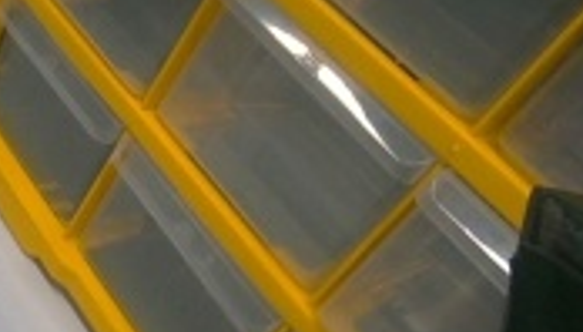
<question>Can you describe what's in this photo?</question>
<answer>It's a slightly blurry close-up of a yellow plastic frame seen at a slant, with clear, greyish plastic panels or compartments set into it. Light reflects brightly off some of the clear plastic. A dark object, probably part of the gripper, shows at the lower right, and a pale surface shows at the lower left.</answer>
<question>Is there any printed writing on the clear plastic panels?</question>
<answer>No, I can't see any writing on the panels, which look plain apart from some shiny reflections.</answer>
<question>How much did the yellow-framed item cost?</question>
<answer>I can't tell what it cost from this photo.</answer>
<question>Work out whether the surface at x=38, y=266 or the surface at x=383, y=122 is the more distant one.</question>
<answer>The surface at x=38, y=266.</answer>
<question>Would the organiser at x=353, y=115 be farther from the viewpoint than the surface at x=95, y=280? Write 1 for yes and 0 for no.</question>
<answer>0</answer>
